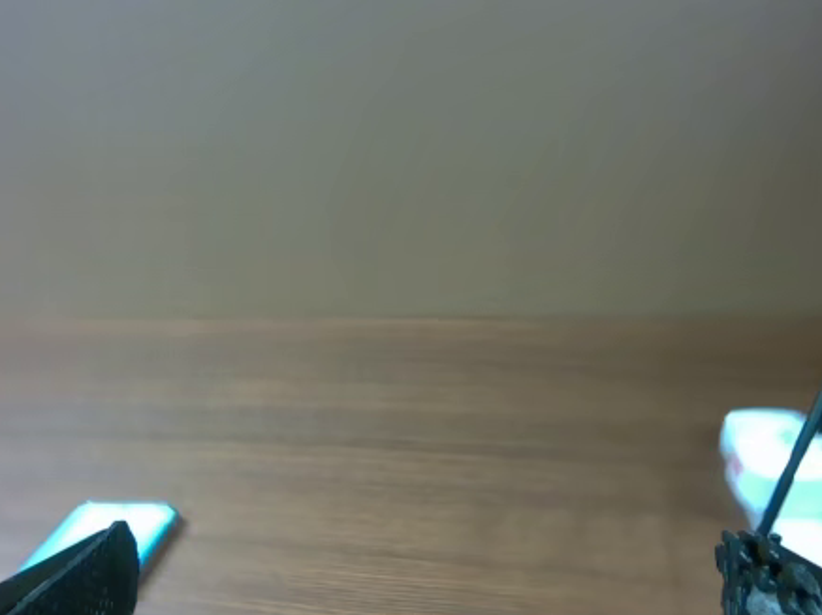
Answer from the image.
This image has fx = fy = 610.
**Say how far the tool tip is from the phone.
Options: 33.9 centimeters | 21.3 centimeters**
33.9 centimeters

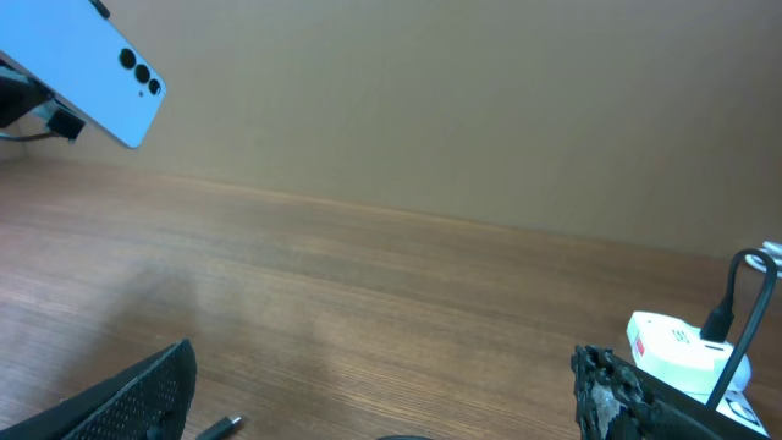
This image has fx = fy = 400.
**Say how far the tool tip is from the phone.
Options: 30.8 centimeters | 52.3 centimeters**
30.8 centimeters

